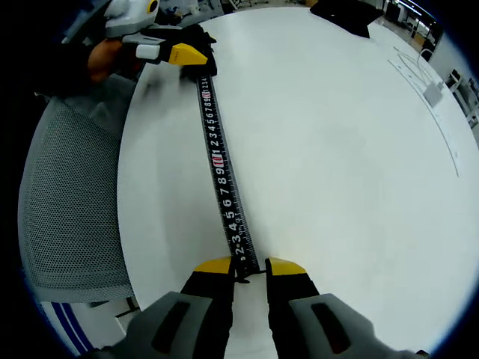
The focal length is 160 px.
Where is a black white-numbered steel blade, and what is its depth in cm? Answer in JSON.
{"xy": [235, 226], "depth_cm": 11.6}
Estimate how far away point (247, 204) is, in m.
0.14
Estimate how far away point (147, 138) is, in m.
0.18
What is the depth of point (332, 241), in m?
0.12
